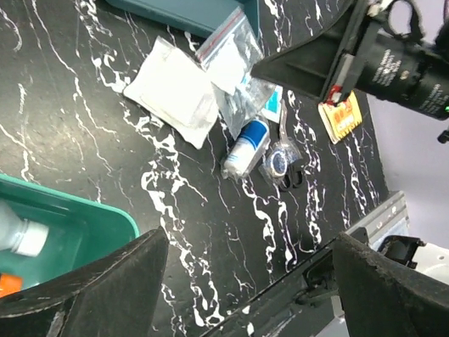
- Please report the left/right offset of the orange bottle at x=2, y=285 from the gripper.
- 7.6 in left.
- Going 5 in along the direction the fingers point: short of the white bottle at x=23, y=236 still?
- No.
- sideways offset the white bottle at x=23, y=236 vs gripper
- 7.2 in left.
